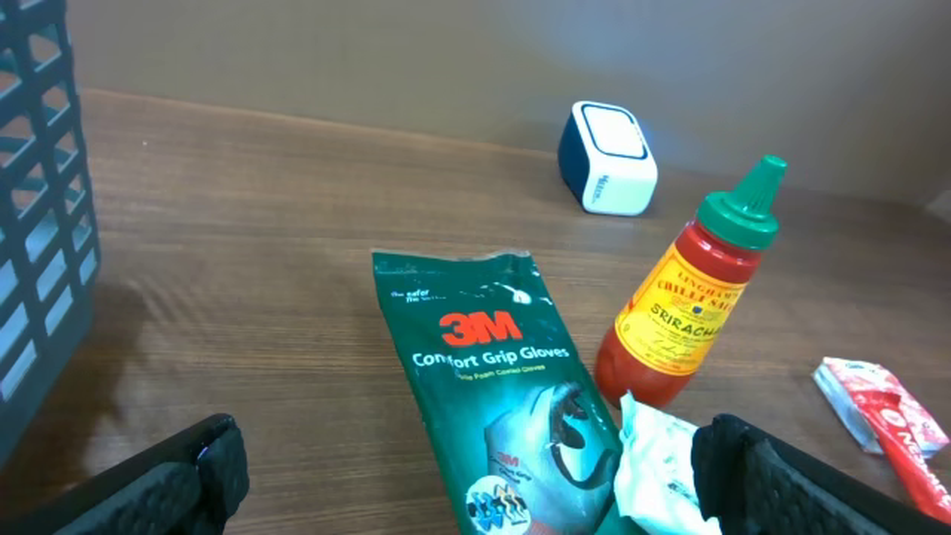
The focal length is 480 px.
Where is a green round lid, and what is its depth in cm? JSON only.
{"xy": [734, 216], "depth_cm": 25.5}
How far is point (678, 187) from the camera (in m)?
0.661
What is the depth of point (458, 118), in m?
0.617
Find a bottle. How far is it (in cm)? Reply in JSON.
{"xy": [661, 335], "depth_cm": 29.5}
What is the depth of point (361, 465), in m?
0.264
